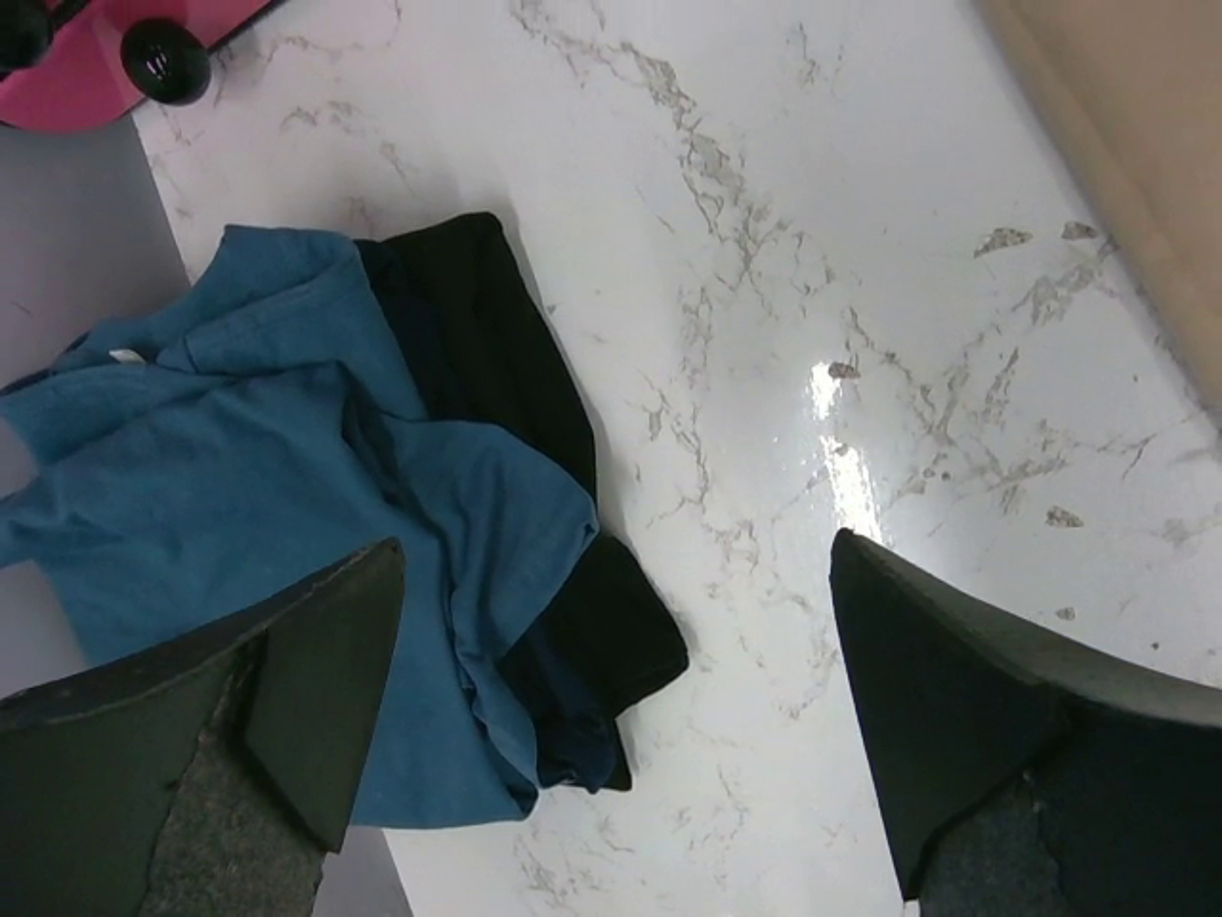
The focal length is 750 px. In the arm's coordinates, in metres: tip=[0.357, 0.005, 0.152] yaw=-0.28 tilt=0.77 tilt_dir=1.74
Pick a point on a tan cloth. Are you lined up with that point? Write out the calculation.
Tan cloth: at (1121, 75)
Spot straight below the gripper: (766, 439)
Offset right in the picture ≈ 0.099 m
Offset up in the picture ≈ 0.112 m
Picture right, in the arm's axes = (cos(yaw), sin(yaw)) = (cos(-0.28), sin(-0.28)) = (0.961, -0.276)
Picture up, in the arm's axes = (-sin(yaw), cos(yaw)) = (0.276, 0.961)
Move = offset right × picture right + offset up × picture up = 0.099 × (0.961, -0.276) + 0.112 × (0.276, 0.961) = (0.126, 0.080) m
Goal = tip + move = (0.357, 0.005) + (0.126, 0.080) = (0.483, 0.085) m
Length of the move = √(0.126² + 0.080²) = 0.149 m
Lined up (within 0.02 m)? 0.149 ≥ 0.02, so no
